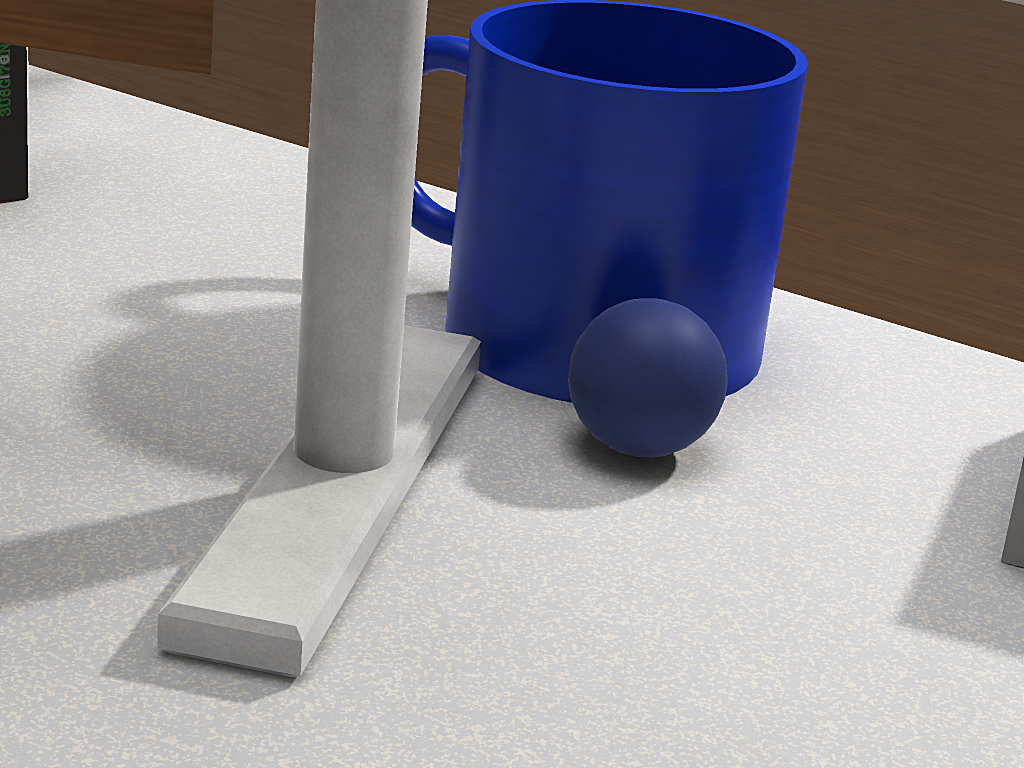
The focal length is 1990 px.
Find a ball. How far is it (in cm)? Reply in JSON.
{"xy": [647, 377], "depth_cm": 48.0}
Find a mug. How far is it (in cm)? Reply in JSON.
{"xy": [613, 177], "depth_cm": 50.3}
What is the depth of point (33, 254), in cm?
59.1
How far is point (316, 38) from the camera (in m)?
0.421
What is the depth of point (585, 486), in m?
0.486
